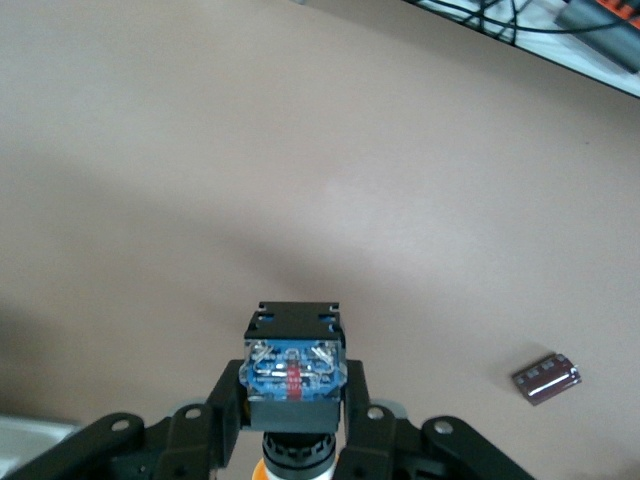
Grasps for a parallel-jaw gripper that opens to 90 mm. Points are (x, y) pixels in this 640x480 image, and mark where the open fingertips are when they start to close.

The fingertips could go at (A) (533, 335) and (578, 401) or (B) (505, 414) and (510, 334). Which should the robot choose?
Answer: A

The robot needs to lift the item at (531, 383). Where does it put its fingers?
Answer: [[528, 353], [556, 398]]

